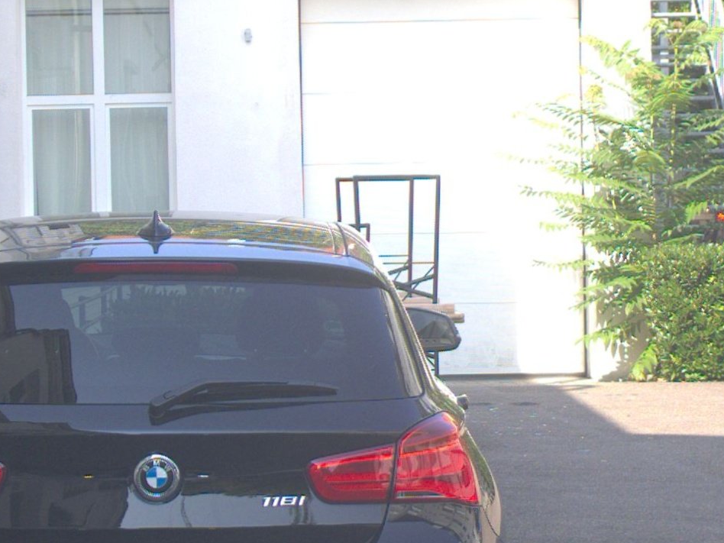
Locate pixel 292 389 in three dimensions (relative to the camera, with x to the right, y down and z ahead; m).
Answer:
(-0.16, 0.27, 6.02)

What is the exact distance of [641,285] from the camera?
70.1ft

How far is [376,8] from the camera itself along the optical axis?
22.7 meters

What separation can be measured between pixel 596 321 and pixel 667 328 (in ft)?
2.97

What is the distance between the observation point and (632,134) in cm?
2201

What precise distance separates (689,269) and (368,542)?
14410mm

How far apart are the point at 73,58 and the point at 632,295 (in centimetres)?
522

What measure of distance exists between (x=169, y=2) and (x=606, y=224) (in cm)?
419

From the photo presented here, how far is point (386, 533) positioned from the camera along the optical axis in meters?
6.03

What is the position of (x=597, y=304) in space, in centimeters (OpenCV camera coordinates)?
(204, 28, 2275)

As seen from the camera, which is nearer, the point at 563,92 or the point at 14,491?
the point at 14,491

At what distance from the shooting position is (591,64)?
2273 centimetres

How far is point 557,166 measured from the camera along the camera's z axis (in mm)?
22758

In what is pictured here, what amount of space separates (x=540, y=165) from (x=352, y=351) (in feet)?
55.1

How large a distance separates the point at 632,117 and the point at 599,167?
1.73 feet

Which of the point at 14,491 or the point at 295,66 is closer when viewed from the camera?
the point at 14,491

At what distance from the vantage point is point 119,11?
22280mm

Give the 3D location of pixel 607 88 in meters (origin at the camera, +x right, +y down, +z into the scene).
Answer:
(2.09, -1.54, 22.38)

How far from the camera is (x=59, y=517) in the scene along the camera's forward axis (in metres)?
5.94

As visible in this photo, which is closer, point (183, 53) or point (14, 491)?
point (14, 491)

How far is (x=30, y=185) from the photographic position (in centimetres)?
2192
